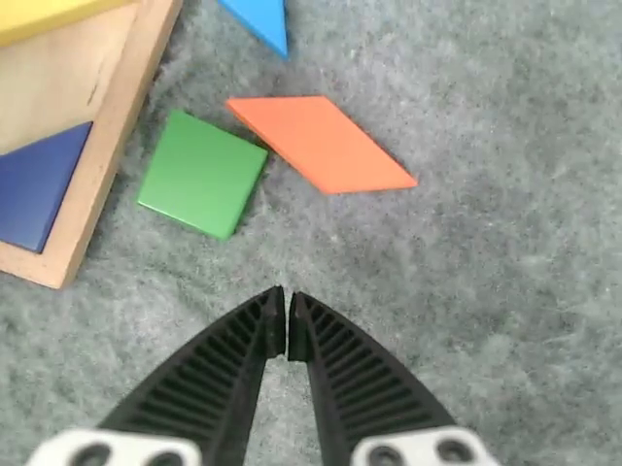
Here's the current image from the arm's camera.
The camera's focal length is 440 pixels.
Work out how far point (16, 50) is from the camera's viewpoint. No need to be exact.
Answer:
15 centimeters
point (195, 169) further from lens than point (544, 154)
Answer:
no
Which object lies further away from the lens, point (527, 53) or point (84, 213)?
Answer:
point (527, 53)
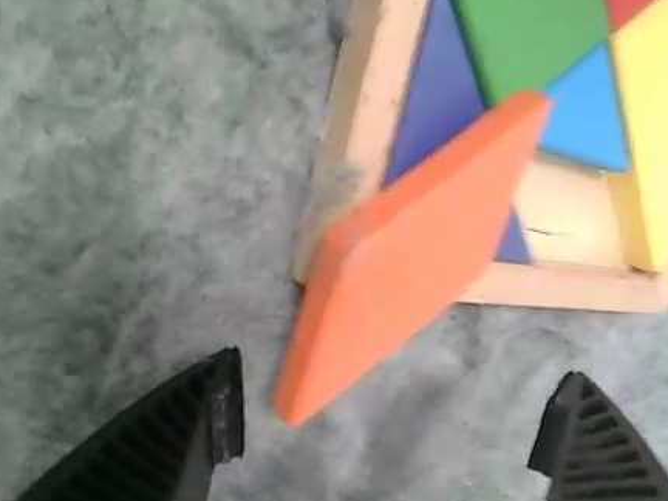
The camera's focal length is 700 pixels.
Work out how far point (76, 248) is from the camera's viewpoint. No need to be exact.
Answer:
11 centimeters
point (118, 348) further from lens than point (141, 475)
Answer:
yes
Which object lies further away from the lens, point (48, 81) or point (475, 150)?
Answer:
point (475, 150)
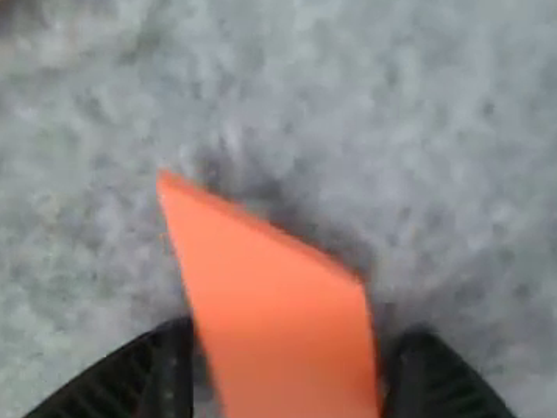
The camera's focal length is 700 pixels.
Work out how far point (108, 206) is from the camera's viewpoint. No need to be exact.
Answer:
11 centimeters
